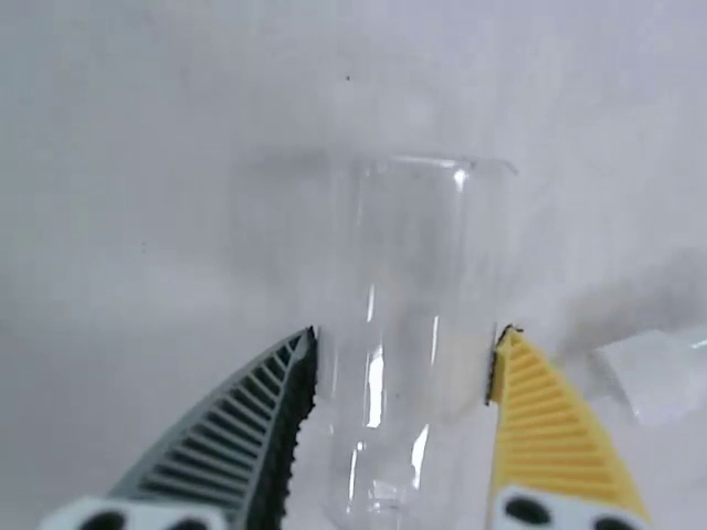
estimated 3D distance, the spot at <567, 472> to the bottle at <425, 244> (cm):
6.6
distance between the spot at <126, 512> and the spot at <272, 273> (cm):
7.4
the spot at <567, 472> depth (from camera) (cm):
8.6
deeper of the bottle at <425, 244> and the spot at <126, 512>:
bottle at <425, 244>
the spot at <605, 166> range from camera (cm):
12.9
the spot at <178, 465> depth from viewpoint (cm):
8.5
